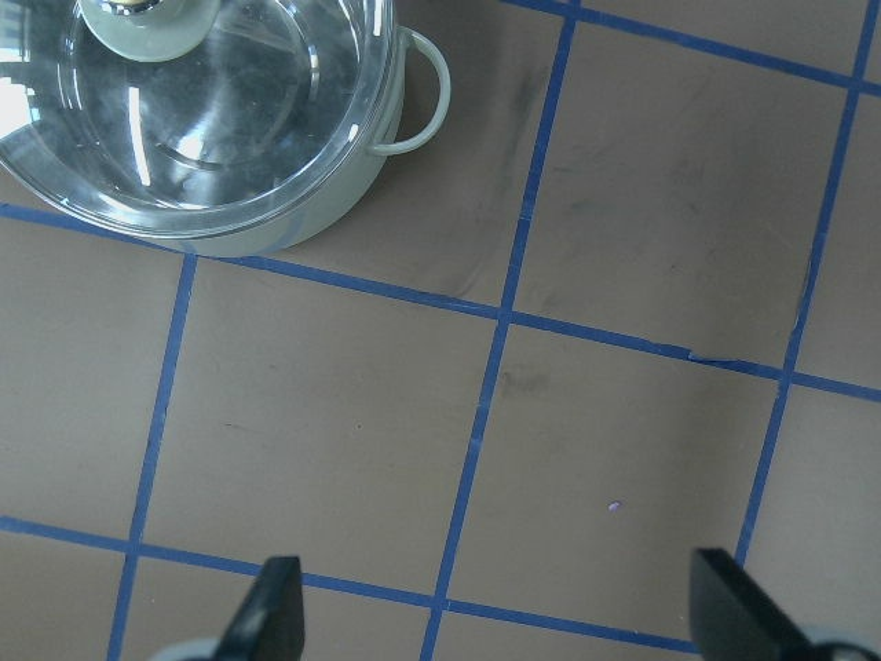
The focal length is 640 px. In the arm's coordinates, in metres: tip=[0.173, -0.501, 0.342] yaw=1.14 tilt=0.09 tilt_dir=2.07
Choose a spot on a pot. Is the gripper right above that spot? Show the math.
Pot: at (207, 127)
Where the gripper would land: (437, 396)
Error right in the picture ≈ -0.148 m
Error up in the picture ≈ 0.187 m
Picture right, in the arm's axes = (cos(yaw), sin(yaw)) = (cos(1.14), sin(1.14)) = (0.418, 0.909)
Picture up, in the arm's axes = (-sin(yaw), cos(yaw)) = (-0.909, 0.418)
Move = error right * picture right + error up * picture up = -0.148 * (0.418, 0.909) + 0.187 * (-0.909, 0.418) = (-0.232, -0.056) m
Goal = tip + move = (0.173, -0.501) + (-0.232, -0.056) = (-0.059, -0.557) m
Distance to move = sqrt((-0.232)^2 + (-0.056)^2) = 0.239 m
Lined up (within 0.02 m)? 0.239 >= 0.02, so no
